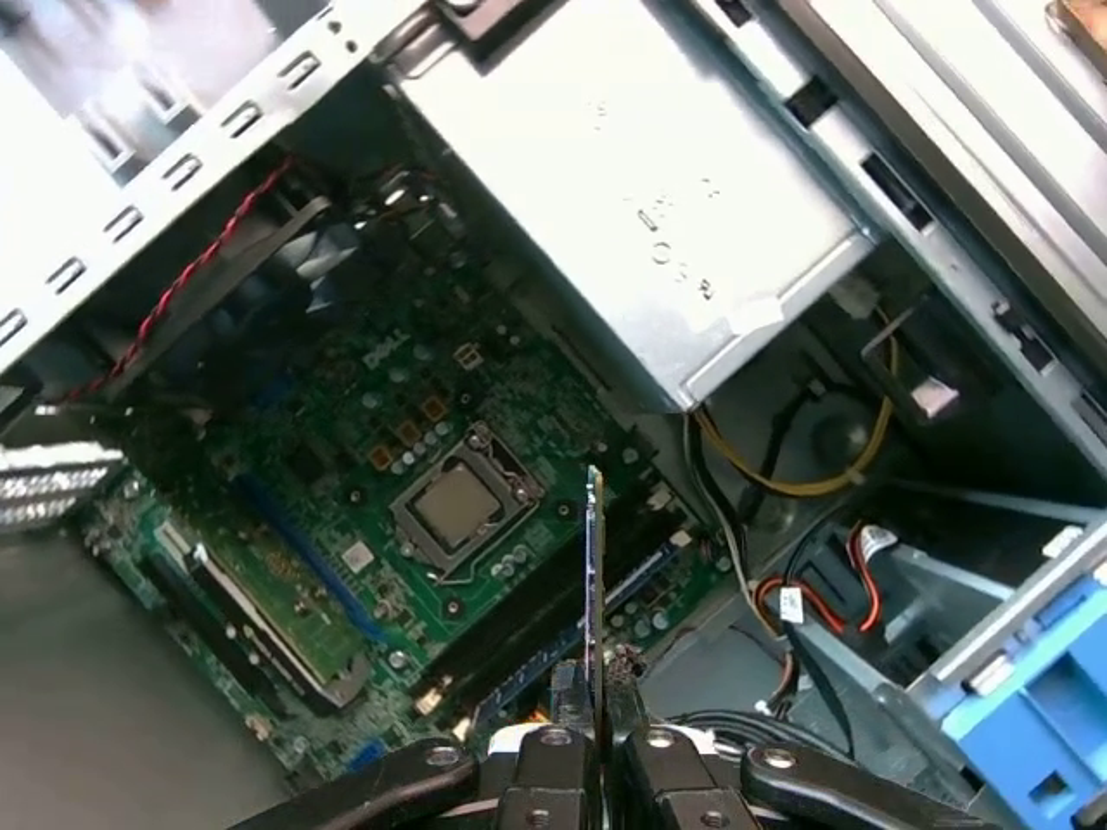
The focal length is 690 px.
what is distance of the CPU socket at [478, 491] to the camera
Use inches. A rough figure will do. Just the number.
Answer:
13
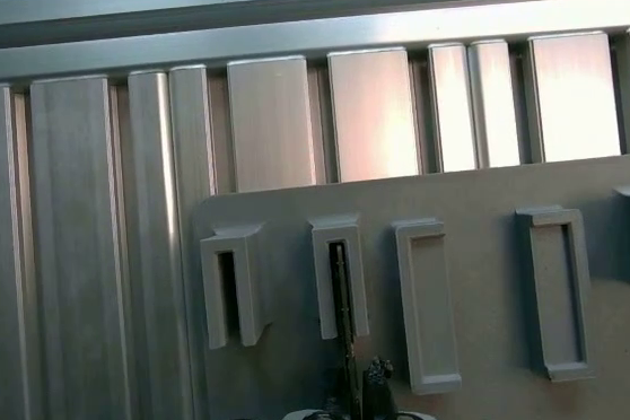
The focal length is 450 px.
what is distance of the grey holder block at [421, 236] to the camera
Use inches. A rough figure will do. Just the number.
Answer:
6
